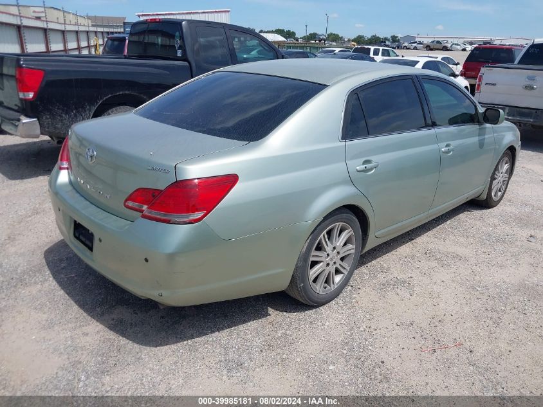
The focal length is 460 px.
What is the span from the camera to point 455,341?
9.99 feet

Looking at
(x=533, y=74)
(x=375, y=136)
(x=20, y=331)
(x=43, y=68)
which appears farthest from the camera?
(x=533, y=74)

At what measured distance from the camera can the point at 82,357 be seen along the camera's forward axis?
8.84 feet

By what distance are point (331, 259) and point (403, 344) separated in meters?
0.73

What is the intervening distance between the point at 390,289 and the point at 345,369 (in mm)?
1078

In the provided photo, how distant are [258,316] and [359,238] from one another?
0.94 meters

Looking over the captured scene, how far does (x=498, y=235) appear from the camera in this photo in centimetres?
481

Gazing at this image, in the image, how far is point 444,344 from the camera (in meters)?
3.01

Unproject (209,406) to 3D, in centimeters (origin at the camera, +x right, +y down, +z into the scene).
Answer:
(-33, 107, 242)

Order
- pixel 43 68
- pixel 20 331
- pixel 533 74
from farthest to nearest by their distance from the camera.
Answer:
pixel 533 74
pixel 43 68
pixel 20 331

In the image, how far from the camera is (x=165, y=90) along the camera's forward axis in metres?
6.40

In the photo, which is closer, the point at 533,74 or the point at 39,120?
the point at 39,120

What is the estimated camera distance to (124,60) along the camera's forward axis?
6271 millimetres

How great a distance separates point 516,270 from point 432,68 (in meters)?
12.3

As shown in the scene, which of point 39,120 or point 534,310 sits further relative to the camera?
point 39,120

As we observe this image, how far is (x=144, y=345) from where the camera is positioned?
2.83 m

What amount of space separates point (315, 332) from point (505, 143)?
11.5 ft

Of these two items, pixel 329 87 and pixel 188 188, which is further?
pixel 329 87

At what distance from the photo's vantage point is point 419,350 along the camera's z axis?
2.93m

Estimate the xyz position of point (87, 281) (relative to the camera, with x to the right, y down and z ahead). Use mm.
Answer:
(-1389, 594, 3460)

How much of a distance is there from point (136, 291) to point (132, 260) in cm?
20

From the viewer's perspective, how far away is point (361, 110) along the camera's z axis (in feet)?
11.1

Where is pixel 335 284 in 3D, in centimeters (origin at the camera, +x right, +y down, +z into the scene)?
(47, 60, 337)
